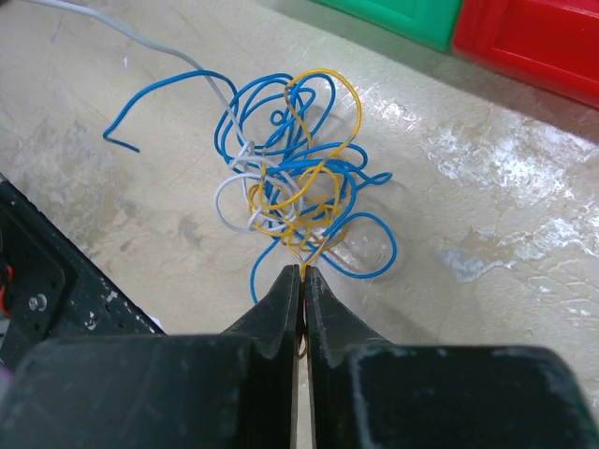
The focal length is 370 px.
[request] Of the surface at (533, 149) and the surface at (109, 67), is the latter farther from the camera? Return JSON.
[reply] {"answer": true}
[request] Check whether the surface at (263, 267) lies at a greater depth than the surface at (27, 370). Return JSON.
[reply] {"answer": true}
[request] How far is the surface at (407, 253) from where the picture was taken? Give it in centimetres. Return JSON.
[reply] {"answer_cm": 17.9}
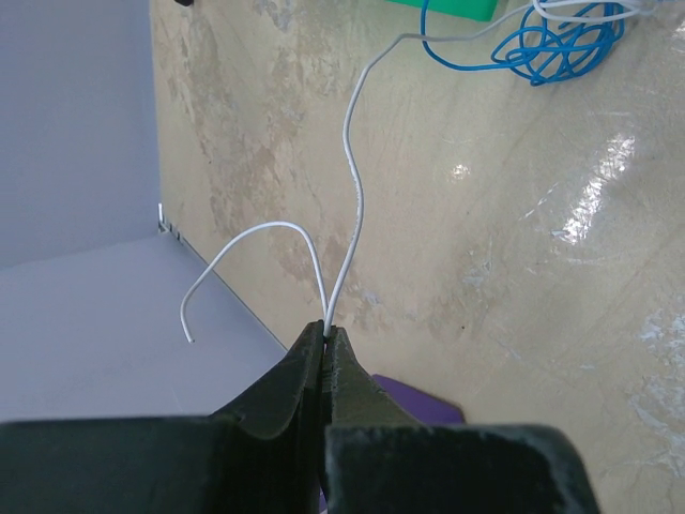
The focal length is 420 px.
[request] Of the surface at (354, 311) and the surface at (445, 91), is the latter farther from the camera? Return JSON.
[reply] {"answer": false}
[request] Check whether the surface at (495, 262) lies at a greater depth than the surface at (223, 95). Return JSON.
[reply] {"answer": false}
[request] How far is the surface at (409, 36) from where the picture was taken? Give it in centimetres. Return JSON.
[reply] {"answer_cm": 26.8}
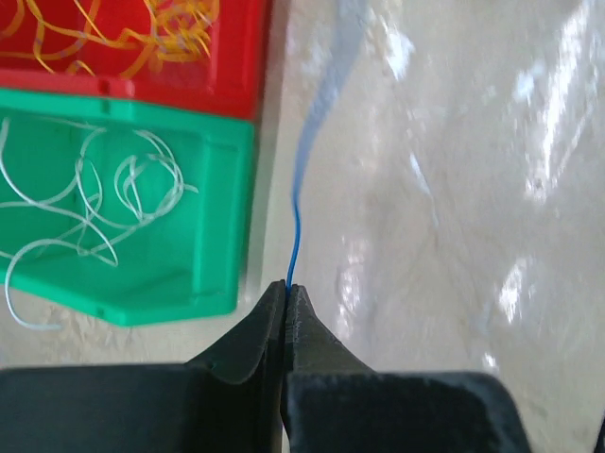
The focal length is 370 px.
[request] Of the surface at (222, 301) and the surface at (129, 262), is the latter farther from the camera? Return JSON.
[reply] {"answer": true}
[request] How far is the surface at (302, 201) from where the picture was taken? Give it in centimetres. Return JSON.
[reply] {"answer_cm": 23.9}
